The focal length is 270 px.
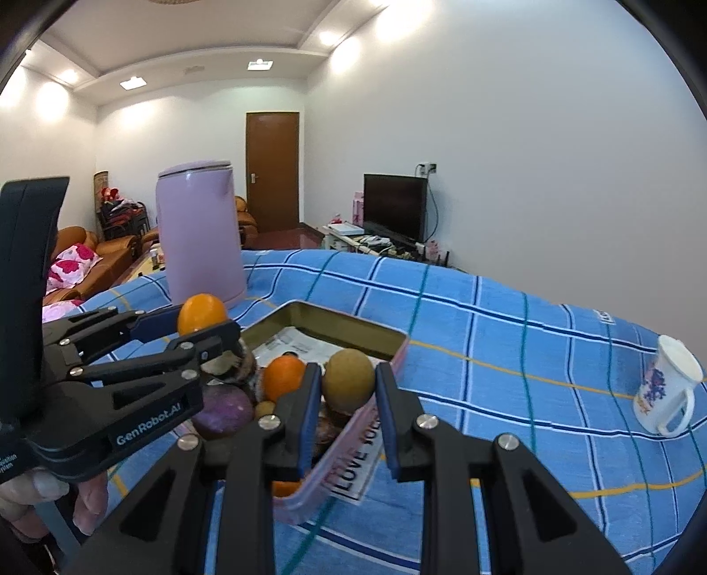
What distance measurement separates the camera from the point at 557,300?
1.03 metres

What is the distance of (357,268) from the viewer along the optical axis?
41.8 centimetres

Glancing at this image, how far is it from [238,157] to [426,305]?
14.307ft

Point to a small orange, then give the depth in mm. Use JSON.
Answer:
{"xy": [282, 375], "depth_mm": 215}

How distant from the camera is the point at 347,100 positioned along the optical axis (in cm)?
243.4

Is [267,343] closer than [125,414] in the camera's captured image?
No

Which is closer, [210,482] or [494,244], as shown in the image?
[210,482]

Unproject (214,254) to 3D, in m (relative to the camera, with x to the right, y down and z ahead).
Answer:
(-0.192, -0.071, 0.360)

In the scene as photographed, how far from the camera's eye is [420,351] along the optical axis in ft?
1.02

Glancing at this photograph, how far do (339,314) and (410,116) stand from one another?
6.756 feet

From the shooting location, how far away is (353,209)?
8.447 ft

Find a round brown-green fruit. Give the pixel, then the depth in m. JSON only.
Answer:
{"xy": [348, 387], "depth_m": 0.109}

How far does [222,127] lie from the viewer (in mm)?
3242

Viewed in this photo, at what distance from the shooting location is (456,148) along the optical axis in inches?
55.50

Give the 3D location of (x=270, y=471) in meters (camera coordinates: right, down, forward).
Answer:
(-0.021, 0.047, 0.063)

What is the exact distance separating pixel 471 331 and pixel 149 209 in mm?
4529

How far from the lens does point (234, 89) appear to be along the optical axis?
302.1 cm

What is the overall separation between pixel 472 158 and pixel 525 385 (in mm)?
1542

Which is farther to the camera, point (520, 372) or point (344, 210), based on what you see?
point (344, 210)
